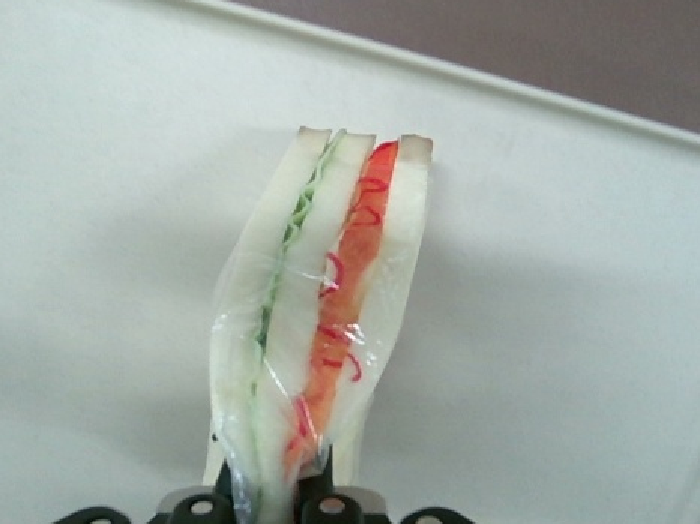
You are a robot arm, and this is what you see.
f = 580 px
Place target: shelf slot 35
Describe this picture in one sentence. A black gripper is at the bottom edge by a plastic-wrapped sandwich with green and orange-red fillings, seen against a plain pale surface.
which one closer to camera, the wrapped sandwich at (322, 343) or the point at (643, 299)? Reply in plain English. Between the wrapped sandwich at (322, 343) and the point at (643, 299), the one more in the foreground is the wrapped sandwich at (322, 343).
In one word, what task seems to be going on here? Grasping
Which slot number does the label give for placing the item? Slot 35
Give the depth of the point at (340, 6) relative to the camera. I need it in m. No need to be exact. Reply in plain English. The depth of the point at (340, 6) is 0.22 meters.
